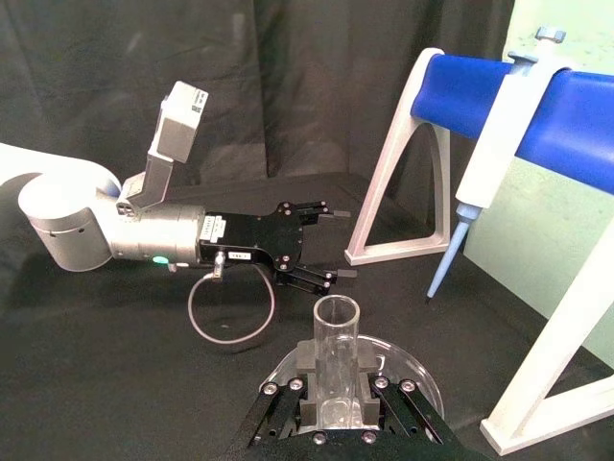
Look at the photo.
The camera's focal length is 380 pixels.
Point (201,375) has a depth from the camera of 360 millimeters.
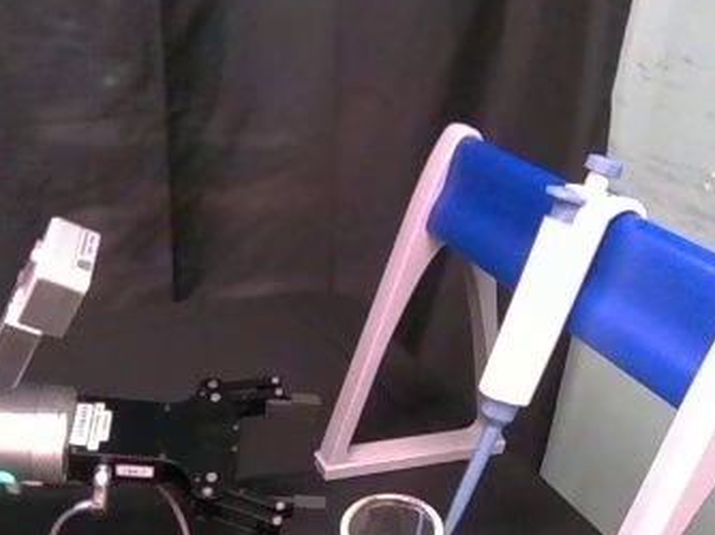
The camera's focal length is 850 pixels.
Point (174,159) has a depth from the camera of 876 millimeters.
